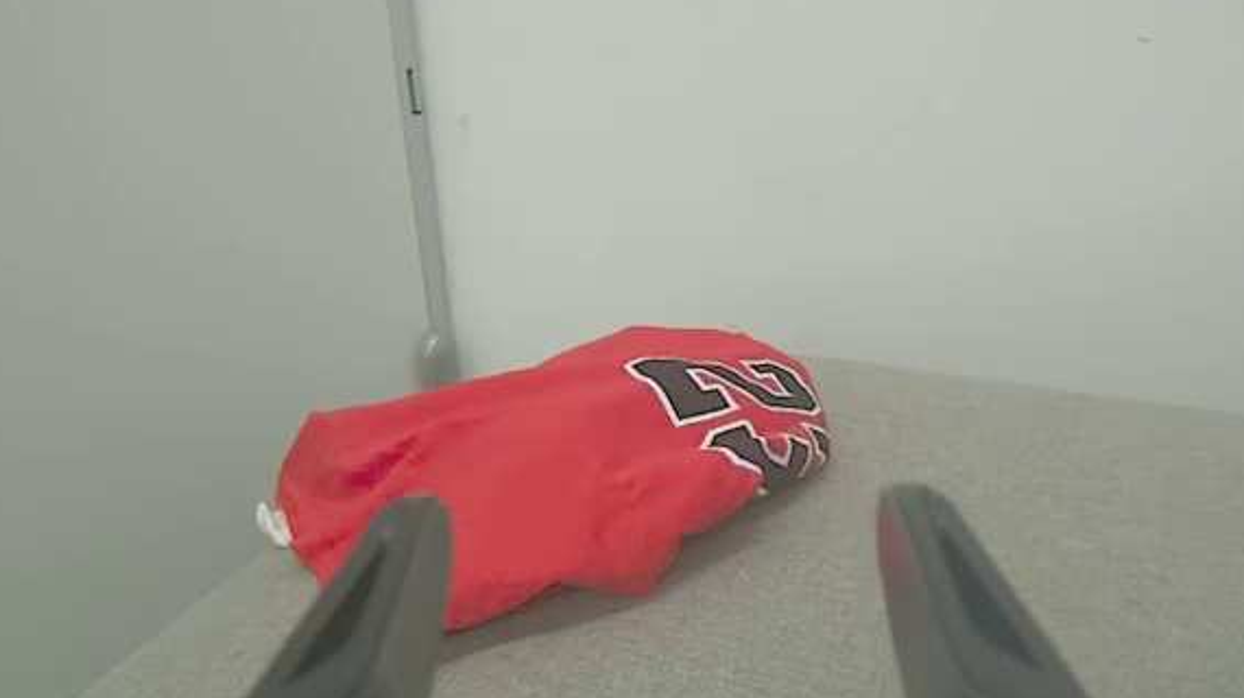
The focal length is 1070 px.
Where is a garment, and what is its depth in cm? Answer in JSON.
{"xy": [544, 467], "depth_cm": 38.6}
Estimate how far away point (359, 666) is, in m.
0.082
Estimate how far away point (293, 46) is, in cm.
72.5
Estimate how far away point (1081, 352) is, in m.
0.752
